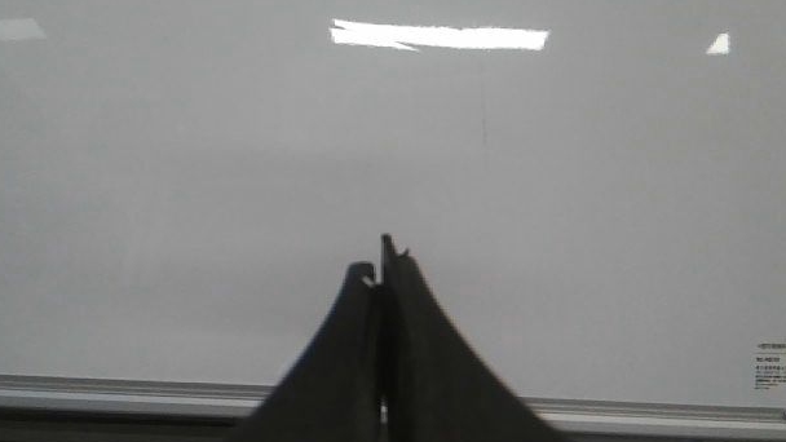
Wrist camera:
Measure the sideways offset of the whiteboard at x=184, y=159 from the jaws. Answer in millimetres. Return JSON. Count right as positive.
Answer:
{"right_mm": -114}
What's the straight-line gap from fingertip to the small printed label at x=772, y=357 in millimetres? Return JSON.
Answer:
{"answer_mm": 363}
